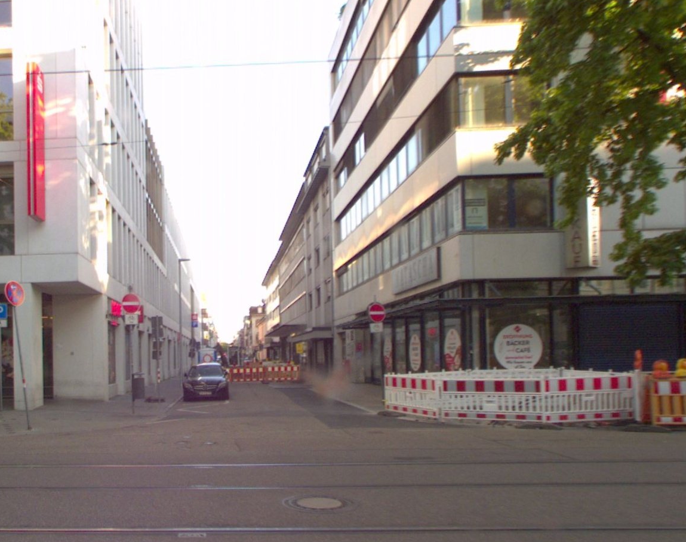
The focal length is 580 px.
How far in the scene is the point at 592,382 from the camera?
13.9 metres

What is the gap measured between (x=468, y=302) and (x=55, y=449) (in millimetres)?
12062

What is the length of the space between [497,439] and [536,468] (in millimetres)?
3065

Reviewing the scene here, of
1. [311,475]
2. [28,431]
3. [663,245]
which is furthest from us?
[663,245]

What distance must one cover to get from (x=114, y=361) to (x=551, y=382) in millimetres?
16511

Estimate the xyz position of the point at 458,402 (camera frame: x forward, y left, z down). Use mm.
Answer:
(16444, -2882, 3489)

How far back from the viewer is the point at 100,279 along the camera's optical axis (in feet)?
62.6

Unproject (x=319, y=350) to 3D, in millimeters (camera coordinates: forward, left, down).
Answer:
(44536, 2076, 5856)

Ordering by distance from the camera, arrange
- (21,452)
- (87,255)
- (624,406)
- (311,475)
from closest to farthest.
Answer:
(311,475) < (21,452) < (624,406) < (87,255)

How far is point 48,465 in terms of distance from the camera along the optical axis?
7447mm

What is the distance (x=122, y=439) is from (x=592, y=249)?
1445 centimetres

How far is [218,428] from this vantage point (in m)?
12.2

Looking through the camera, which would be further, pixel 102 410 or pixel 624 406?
pixel 102 410

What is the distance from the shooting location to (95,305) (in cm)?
1927

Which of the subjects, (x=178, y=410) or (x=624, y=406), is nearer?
(x=624, y=406)

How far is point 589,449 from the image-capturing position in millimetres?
10147

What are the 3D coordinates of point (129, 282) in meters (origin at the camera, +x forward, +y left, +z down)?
(25.87, 9.98, 0.36)

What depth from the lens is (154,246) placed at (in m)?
36.3

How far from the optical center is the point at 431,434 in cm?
1173

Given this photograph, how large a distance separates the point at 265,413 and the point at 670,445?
8834mm

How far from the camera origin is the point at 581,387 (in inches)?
545

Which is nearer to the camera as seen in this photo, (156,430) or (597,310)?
(156,430)

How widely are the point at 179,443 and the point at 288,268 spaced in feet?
181
